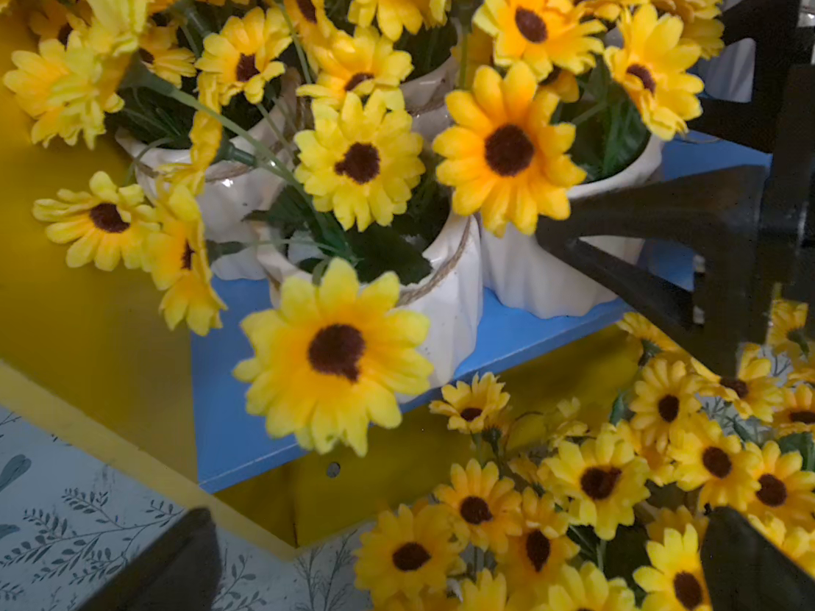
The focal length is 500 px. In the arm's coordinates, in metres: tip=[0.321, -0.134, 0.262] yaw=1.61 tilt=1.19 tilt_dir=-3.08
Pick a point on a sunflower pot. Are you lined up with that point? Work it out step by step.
Sunflower pot: pixel (533, 283)
Where the gripper would land, going straight down: (473, 607)
Error right in the image ≈ 0.031 m
Error up in the image ≈ 0.112 m
Image right, in the arm's axes = (cos(yaw), sin(yaw)) = (cos(1.61), sin(1.61)) = (-0.039, 0.999)
Image up, in the arm's axes = (-sin(yaw), cos(yaw)) = (-0.999, -0.039)
Move = error right · image right + error up · image up = 0.031 · (-0.039, 0.999) + 0.112 · (-0.999, -0.039) = (-0.113, 0.027) m
Goal = tip + move = (0.321, -0.134) + (-0.113, 0.027) = (0.208, -0.107) m
Length of the move = √((-0.113)² + 0.027²) = 0.116 m
Lined up (within 0.02 m)? 0.116 ≥ 0.02, so no
